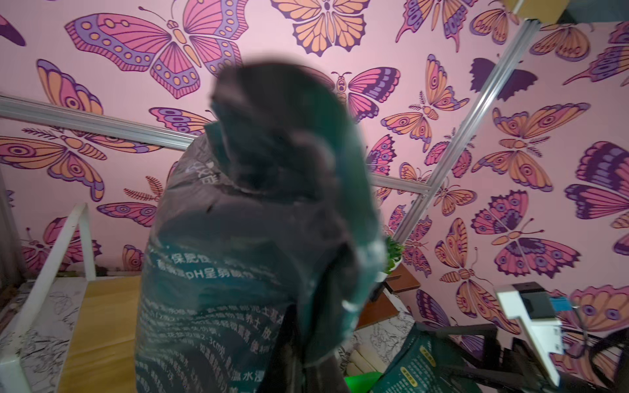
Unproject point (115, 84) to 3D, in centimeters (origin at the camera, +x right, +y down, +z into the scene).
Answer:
(-36.9, -19.9, 43.0)

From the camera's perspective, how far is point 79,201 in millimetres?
503

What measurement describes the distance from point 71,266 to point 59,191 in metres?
0.215

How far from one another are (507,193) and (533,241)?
136 millimetres

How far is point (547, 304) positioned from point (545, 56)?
0.725 meters

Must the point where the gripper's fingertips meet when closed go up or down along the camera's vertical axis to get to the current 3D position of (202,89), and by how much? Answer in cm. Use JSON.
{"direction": "up", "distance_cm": 26.3}

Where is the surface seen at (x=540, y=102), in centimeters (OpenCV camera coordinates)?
(65.6, -23.6, 61.1)

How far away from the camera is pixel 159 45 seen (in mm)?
427

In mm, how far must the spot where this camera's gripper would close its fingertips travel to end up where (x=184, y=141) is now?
508

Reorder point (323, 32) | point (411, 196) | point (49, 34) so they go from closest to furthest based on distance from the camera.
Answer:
1. point (49, 34)
2. point (323, 32)
3. point (411, 196)

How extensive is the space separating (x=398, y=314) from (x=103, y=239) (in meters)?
0.945

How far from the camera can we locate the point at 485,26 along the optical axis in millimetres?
619

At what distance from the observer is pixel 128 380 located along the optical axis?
0.283m

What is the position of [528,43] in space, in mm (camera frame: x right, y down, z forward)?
(653, -406, 639)

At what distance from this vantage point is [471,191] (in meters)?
0.741

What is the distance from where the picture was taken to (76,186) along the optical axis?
0.488 metres

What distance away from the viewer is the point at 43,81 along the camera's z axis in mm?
394

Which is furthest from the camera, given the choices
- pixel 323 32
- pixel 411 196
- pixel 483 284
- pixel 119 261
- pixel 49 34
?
pixel 411 196

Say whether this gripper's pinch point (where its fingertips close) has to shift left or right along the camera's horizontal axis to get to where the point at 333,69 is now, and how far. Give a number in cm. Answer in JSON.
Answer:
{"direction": "right", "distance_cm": 7.4}

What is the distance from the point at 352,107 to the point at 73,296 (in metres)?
0.831

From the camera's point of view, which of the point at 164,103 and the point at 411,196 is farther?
the point at 411,196

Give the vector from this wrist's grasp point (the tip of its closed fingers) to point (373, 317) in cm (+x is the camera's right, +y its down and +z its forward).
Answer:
(23.7, 34.9, 65.7)

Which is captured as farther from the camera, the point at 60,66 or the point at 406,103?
the point at 406,103

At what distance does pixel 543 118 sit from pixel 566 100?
0.051 metres

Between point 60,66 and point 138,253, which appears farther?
point 138,253

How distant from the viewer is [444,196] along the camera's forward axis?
821 mm

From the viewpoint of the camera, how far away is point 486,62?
0.674 meters
